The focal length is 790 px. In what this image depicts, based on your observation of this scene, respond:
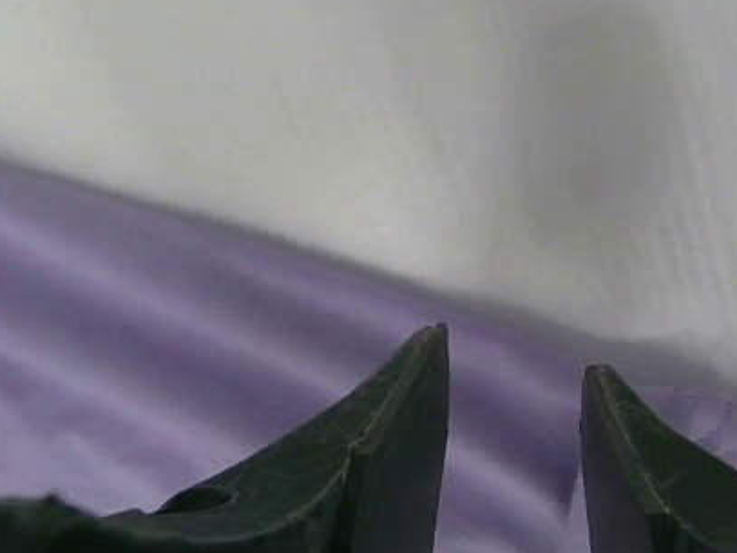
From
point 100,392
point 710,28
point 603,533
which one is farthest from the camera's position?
point 100,392

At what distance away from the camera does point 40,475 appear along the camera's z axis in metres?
0.257

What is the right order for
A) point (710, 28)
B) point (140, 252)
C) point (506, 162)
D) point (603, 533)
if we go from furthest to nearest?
point (140, 252), point (506, 162), point (710, 28), point (603, 533)

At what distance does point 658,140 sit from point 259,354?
4.46 inches

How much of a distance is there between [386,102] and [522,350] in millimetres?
64

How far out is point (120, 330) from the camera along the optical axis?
0.734 feet

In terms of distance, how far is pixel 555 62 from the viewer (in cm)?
15.5

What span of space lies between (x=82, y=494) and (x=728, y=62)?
217 mm

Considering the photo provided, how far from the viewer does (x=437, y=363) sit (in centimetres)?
14.9

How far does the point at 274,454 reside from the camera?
0.325 feet

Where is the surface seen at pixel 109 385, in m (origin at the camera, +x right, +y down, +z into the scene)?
(-0.070, 0.030, 0.233)

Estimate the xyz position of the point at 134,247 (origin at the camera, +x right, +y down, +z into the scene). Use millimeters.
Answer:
(-57, -7, 212)

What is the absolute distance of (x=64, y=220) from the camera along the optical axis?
217 mm

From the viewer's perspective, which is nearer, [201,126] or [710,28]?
[710,28]

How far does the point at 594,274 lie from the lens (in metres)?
0.167

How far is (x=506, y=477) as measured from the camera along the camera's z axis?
194 mm

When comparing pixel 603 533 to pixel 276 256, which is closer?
pixel 603 533

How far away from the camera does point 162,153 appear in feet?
0.651

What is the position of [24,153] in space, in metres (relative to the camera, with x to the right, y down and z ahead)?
(-0.083, -0.031, 0.214)

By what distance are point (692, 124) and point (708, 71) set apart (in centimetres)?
1.1

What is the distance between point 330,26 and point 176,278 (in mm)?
77

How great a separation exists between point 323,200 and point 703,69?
89 millimetres

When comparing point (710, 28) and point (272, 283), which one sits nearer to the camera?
point (710, 28)
